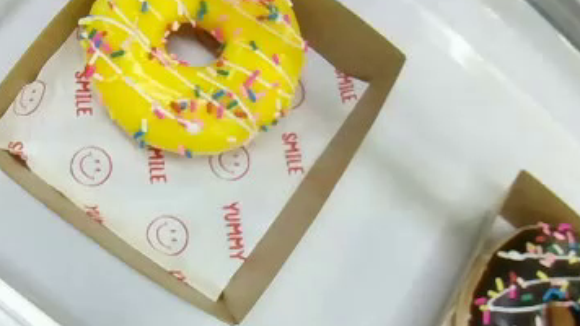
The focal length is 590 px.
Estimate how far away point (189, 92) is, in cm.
22.4
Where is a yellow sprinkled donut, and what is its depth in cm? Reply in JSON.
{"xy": [191, 111], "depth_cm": 22.4}
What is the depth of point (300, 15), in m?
0.256
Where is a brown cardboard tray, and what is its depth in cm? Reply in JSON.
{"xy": [331, 30], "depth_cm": 25.3}
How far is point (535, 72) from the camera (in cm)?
29.1
